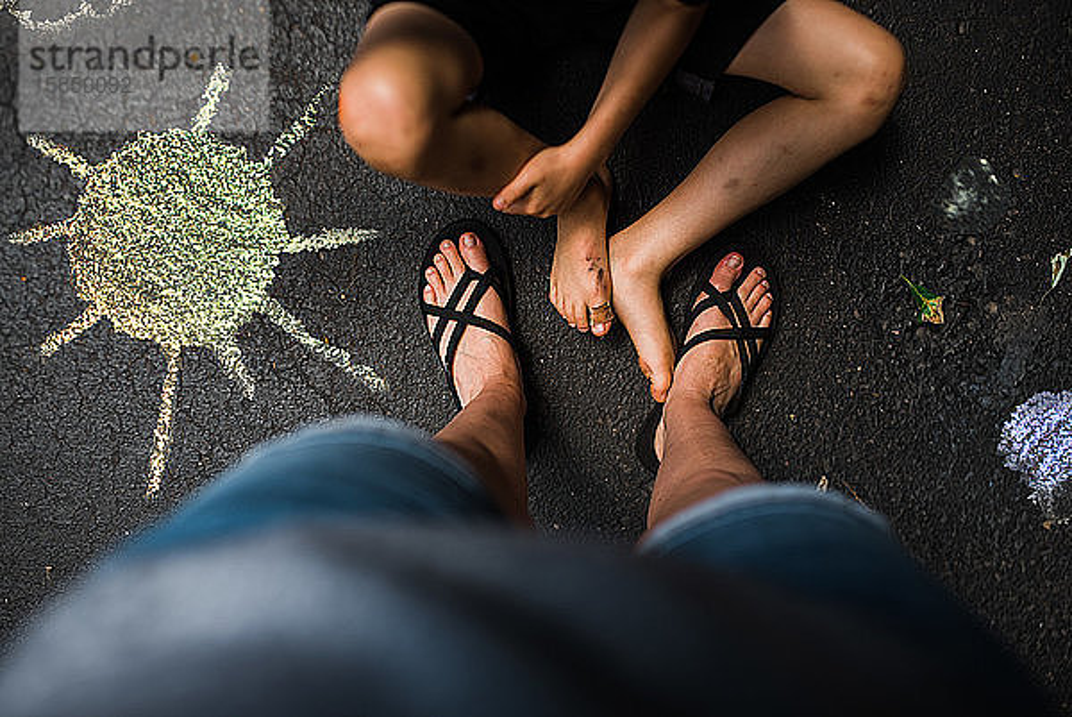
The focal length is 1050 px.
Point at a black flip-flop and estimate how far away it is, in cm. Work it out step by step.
Position in the image: (717, 335)
Endpoints: (644, 465), (767, 270)
Apparent size = √((767 − 644)² + (465 − 270)²) = 231 px
Physical size ≈ 22.7 cm
Depth = focal length × physical size / apparent size = 1050 × 22.7 / 231 = 103.2 cm
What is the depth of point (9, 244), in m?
1.04
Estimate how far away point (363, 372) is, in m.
1.06
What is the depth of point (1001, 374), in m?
1.02
